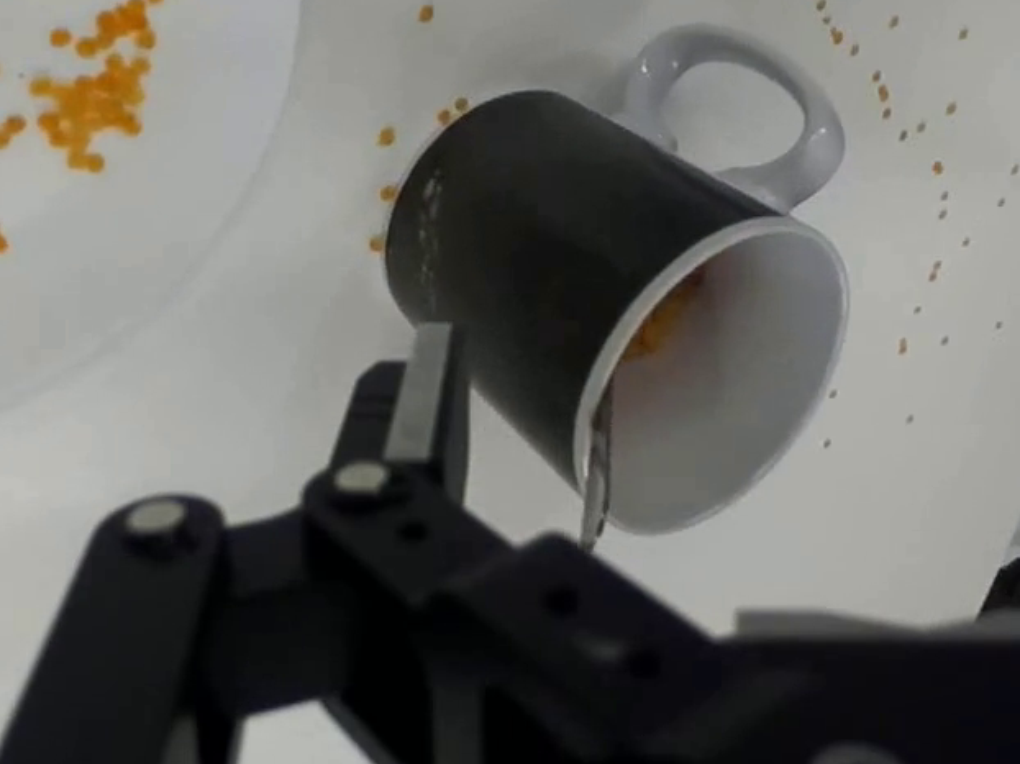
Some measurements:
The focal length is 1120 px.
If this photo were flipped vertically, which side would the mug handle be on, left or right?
right
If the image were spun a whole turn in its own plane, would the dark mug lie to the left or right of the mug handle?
left
